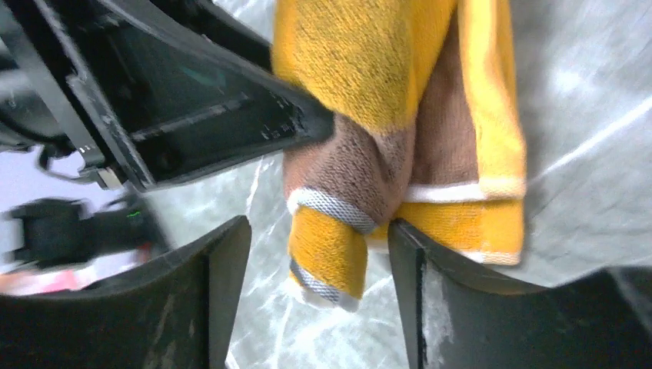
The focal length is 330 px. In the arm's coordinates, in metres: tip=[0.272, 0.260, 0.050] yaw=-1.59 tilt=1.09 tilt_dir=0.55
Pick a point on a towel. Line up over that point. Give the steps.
Towel: pixel (404, 61)
Spot straight below the gripper: (375, 216)
Gap right in the image ≈ 0.046 m
Gap up in the image ≈ 0.061 m
Image right, in the arm's axes = (cos(yaw), sin(yaw)) = (cos(-1.59), sin(-1.59)) = (-0.019, -1.000)
Image up, in the arm's axes = (-sin(yaw), cos(yaw)) = (1.000, -0.019)
Move = gap right * image right + gap up * image up = 0.046 * (-0.019, -1.000) + 0.061 * (1.000, -0.019) = (0.060, -0.047) m
Target = tip + move = (0.272, 0.260) + (0.060, -0.047) = (0.332, 0.213) m
Length of the move = sqrt(0.060^2 + (-0.047)^2) = 0.076 m
Lined up already (within 0.02 m)? 0.076 >= 0.02, so no
